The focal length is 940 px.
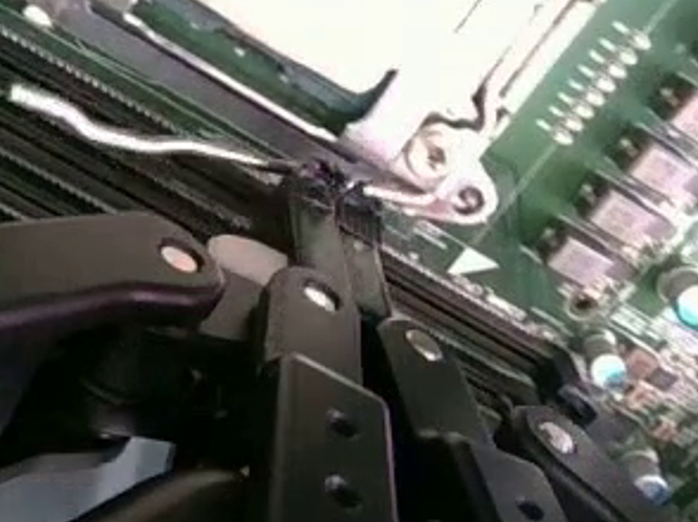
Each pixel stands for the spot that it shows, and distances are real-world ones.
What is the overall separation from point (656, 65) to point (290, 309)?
8.5 centimetres

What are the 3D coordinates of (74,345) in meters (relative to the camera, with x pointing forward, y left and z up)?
(0.103, 0.031, -0.009)

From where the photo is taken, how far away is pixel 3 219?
0.549 ft

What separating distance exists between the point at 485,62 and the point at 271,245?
1.79 inches

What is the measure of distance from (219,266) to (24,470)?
0.110 ft

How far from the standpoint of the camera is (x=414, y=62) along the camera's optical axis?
0.502 feet

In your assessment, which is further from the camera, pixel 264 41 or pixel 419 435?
pixel 264 41

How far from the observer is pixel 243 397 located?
10.3 centimetres

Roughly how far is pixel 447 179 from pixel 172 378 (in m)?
0.07

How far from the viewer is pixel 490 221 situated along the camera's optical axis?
17.5 centimetres

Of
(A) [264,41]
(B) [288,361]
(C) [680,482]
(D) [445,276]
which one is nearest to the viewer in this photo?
(B) [288,361]

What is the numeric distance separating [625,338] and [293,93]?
8.2cm

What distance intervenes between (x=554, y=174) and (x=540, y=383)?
42mm

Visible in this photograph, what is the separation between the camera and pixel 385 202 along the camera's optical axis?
6.74 inches

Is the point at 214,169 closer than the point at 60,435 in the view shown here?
No

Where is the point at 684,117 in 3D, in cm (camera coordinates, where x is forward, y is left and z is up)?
(16.0, -5.4, 2.3)

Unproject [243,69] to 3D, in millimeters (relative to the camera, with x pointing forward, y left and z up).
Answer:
(156, 18, 32)

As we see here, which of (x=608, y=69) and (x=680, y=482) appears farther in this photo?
(x=680, y=482)

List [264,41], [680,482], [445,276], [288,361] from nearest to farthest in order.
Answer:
1. [288,361]
2. [264,41]
3. [445,276]
4. [680,482]

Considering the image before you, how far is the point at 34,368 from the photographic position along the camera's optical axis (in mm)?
94

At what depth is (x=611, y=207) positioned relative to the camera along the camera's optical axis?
0.17 m

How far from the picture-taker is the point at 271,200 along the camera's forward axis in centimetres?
15.9

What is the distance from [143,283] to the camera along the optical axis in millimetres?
102
